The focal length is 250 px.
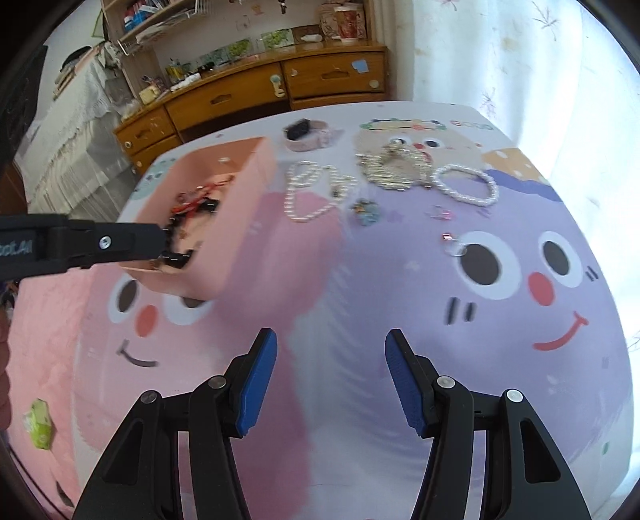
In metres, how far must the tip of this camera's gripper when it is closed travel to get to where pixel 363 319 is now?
0.046

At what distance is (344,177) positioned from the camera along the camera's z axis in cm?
24.7

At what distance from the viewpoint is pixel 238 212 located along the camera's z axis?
0.687 feet

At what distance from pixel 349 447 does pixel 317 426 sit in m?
0.025

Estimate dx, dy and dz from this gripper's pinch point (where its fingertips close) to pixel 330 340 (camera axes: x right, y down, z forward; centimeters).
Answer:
(-0.2, 0.7, 3.6)

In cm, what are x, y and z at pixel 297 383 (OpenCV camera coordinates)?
(-2.3, 7.1, 15.2)

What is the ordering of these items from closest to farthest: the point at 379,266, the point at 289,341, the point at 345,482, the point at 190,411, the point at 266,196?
the point at 190,411 → the point at 345,482 → the point at 289,341 → the point at 379,266 → the point at 266,196

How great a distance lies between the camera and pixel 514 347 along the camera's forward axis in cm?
14.1

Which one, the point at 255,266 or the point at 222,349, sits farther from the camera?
the point at 255,266

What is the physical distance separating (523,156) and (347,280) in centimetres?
34.1

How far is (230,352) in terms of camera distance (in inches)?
6.61

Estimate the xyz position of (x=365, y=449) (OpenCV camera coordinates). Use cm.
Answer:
(2.1, 10.8, 12.6)

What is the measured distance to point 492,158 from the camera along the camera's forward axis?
0.827 ft

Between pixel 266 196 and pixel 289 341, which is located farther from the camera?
pixel 266 196

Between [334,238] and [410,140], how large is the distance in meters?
0.194

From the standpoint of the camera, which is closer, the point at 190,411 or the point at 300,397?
the point at 190,411

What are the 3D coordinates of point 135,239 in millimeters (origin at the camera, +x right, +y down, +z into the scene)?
(-96, -18, 93)

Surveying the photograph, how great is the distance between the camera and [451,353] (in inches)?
5.87

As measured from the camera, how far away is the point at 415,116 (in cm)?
32.1

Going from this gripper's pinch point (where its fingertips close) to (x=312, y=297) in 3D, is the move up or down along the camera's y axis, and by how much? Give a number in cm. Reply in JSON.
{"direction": "up", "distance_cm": 2.1}

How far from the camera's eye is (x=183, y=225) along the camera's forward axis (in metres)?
0.244

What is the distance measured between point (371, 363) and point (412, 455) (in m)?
0.070

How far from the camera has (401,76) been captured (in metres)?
0.495

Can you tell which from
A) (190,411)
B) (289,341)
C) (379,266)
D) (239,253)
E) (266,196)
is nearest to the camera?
(190,411)

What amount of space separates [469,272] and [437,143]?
0.658 feet

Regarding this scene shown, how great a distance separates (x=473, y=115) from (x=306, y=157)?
0.331 m

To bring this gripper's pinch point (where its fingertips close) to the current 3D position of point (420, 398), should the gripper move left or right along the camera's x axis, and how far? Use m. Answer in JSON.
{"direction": "right", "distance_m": 0.028}
